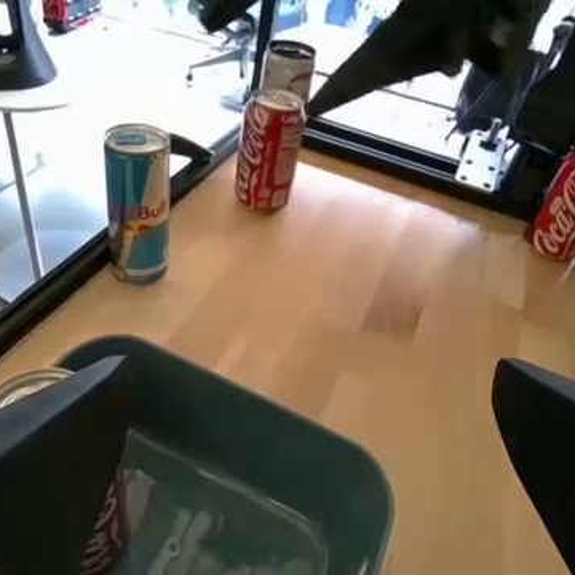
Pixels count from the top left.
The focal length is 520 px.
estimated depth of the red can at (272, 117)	0.518m
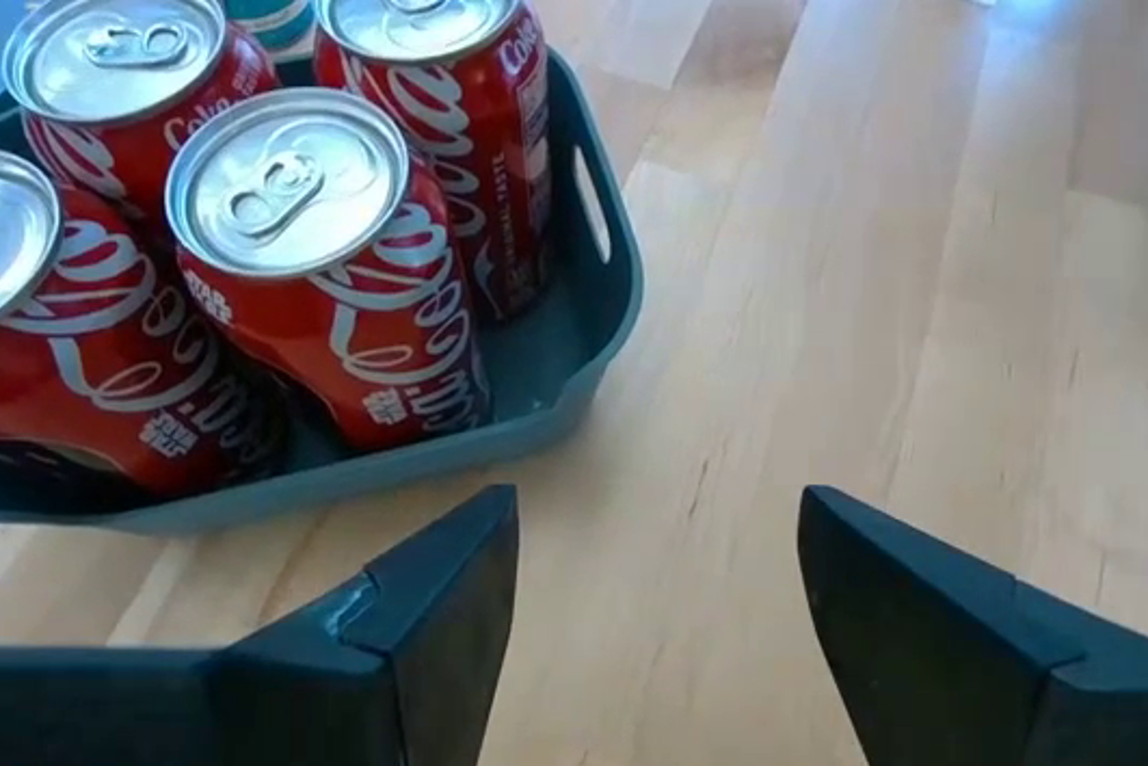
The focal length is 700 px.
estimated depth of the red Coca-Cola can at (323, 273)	0.152m
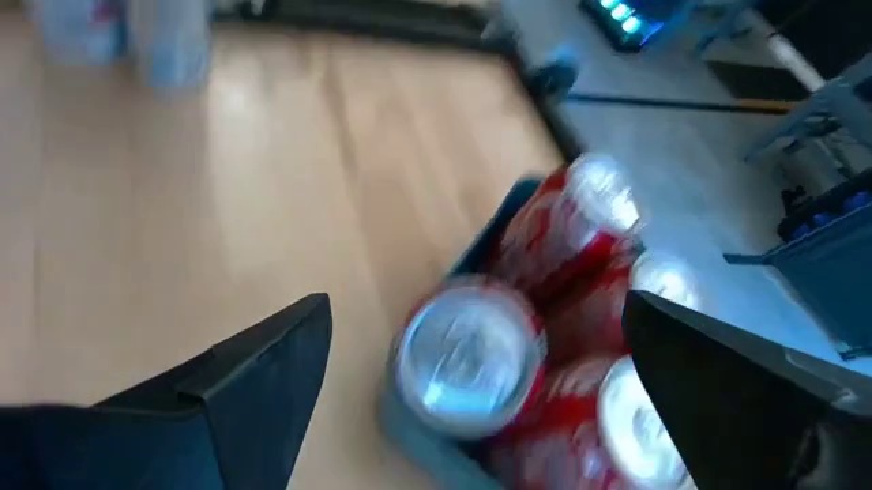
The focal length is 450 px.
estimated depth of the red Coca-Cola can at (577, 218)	0.246m
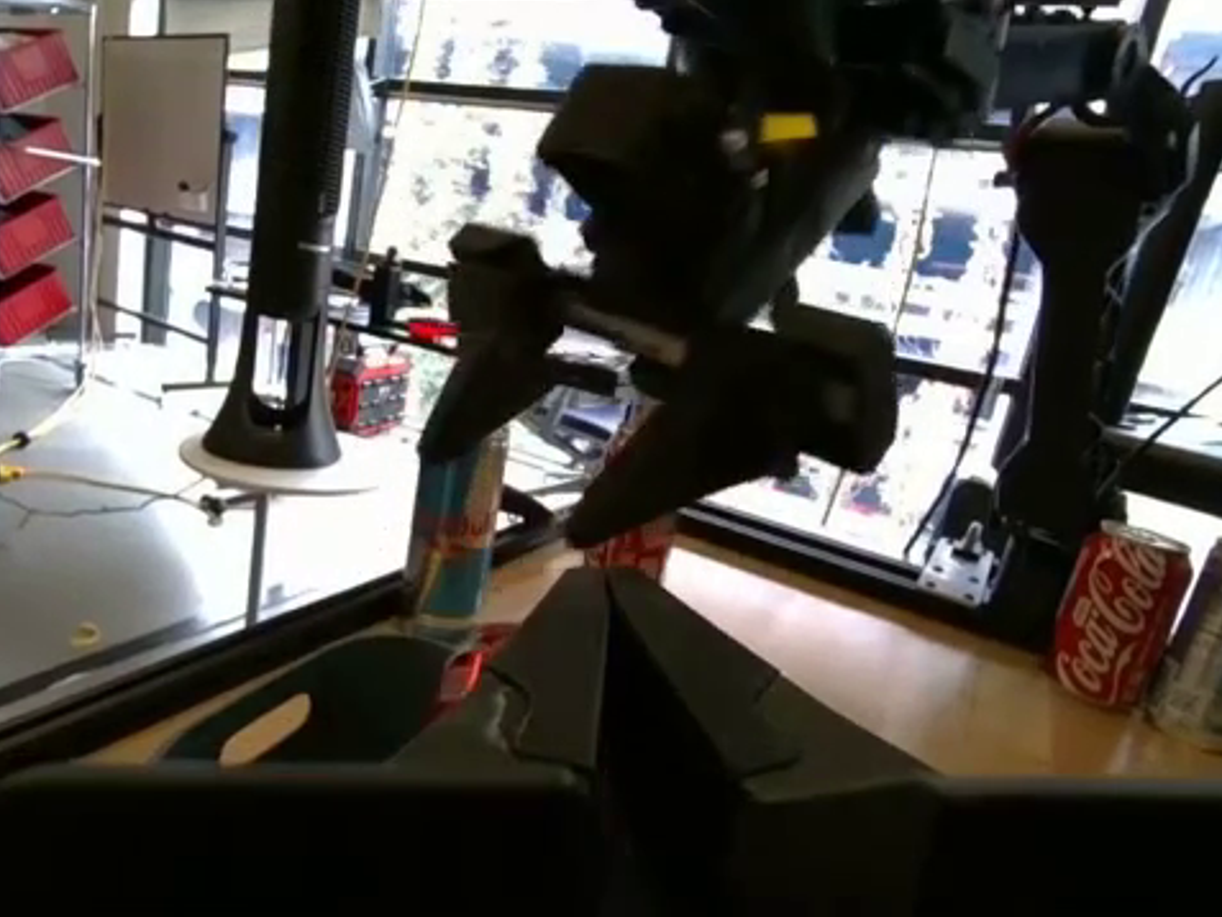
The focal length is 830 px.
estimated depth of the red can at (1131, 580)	0.558m
